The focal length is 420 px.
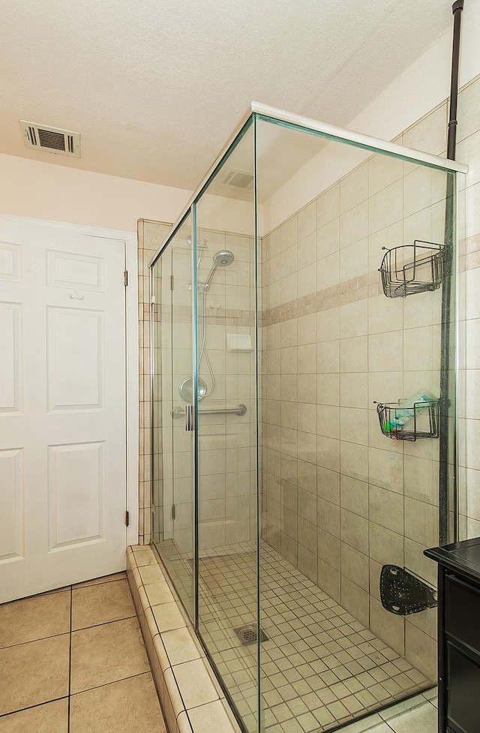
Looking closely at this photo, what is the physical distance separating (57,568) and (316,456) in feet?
6.16

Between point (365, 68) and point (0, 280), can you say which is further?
point (0, 280)

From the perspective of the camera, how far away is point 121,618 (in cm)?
207

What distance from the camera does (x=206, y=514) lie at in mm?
1645

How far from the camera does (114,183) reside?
2596 millimetres

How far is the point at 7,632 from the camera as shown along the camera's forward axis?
1.97 metres

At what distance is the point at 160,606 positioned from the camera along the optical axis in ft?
6.25

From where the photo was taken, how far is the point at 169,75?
172 centimetres

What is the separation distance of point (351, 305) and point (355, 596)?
0.90 meters

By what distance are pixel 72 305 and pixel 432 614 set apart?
7.32 feet

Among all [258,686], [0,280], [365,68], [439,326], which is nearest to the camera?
[258,686]

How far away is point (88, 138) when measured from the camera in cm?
218

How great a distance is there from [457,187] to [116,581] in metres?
2.56

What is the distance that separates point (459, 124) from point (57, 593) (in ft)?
9.37

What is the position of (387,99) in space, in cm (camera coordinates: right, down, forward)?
(62, -113, 178)

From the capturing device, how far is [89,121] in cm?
204

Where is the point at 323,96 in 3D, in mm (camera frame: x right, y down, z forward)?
(371, -1198, 1866)

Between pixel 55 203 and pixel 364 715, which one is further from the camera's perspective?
pixel 55 203

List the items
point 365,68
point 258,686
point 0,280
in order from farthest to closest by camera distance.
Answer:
point 0,280 → point 365,68 → point 258,686

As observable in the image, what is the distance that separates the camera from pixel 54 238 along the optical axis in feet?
7.84

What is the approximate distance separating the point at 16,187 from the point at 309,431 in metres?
2.17

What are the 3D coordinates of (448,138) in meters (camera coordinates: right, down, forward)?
(0.70, -0.76, 1.41)

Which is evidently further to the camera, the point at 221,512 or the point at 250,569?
the point at 221,512
